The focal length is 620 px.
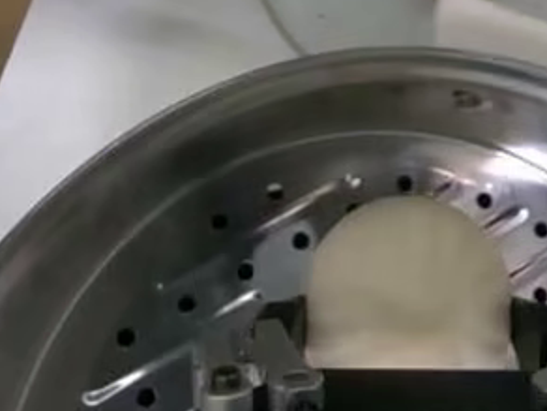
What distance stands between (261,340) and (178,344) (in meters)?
0.075

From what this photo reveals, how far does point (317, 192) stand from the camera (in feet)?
0.830

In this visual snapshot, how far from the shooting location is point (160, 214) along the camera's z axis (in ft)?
0.774

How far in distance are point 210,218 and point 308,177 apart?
0.135ft

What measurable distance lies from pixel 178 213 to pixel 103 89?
209 mm

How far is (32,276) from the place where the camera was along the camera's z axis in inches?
7.52

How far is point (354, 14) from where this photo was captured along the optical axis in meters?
0.427

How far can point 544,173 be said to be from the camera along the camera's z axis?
0.239 m

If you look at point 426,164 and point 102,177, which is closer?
point 102,177

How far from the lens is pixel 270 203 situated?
25.2cm

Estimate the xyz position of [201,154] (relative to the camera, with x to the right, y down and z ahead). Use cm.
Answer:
(-2.4, -1.7, 21.8)

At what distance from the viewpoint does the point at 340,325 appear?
22.2 centimetres

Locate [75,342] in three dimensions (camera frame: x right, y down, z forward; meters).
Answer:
(-0.068, 0.048, 0.238)

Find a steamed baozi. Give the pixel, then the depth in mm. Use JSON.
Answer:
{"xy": [407, 288], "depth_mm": 221}

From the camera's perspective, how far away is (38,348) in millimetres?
231

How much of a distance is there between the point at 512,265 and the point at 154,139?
0.151 meters

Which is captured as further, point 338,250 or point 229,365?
point 338,250

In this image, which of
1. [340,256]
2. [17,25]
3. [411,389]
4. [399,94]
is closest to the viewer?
[411,389]
